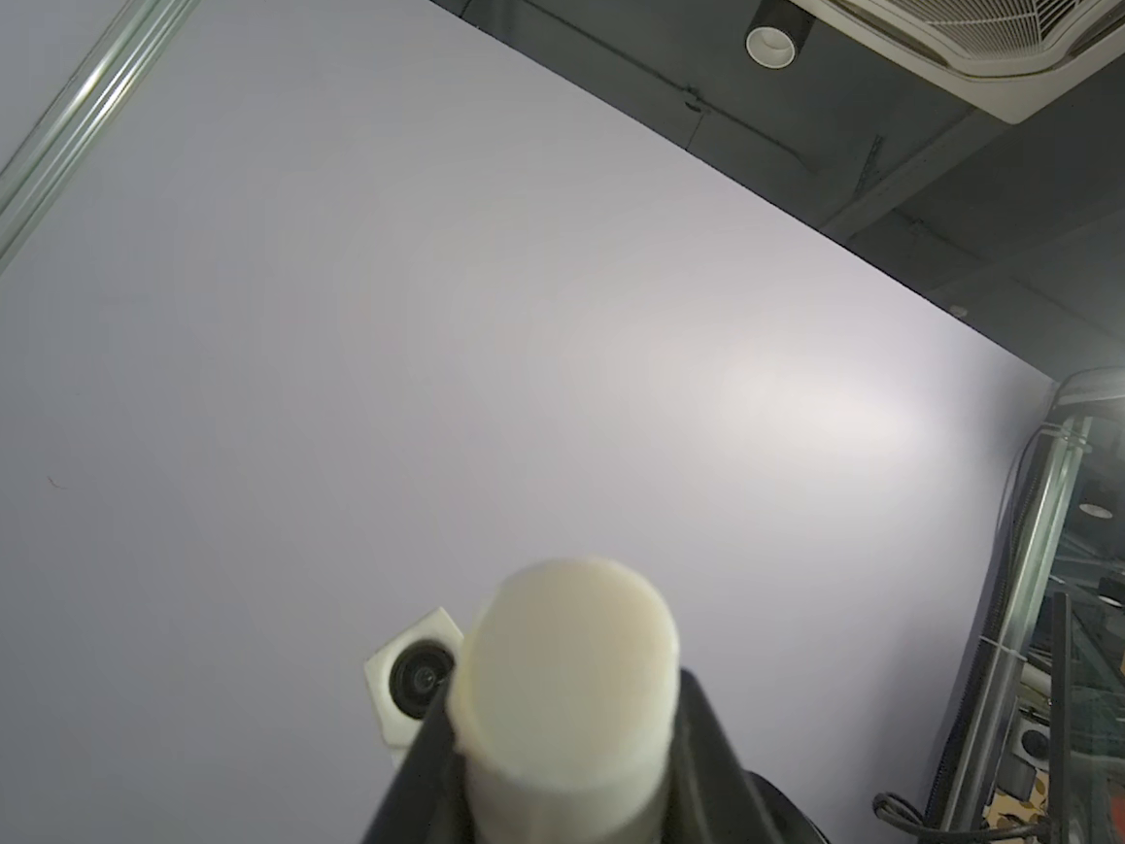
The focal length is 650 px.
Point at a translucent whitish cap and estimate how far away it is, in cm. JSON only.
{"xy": [565, 680], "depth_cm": 7.3}
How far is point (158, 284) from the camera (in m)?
0.62
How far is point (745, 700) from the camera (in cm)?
61.9
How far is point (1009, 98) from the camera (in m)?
1.91
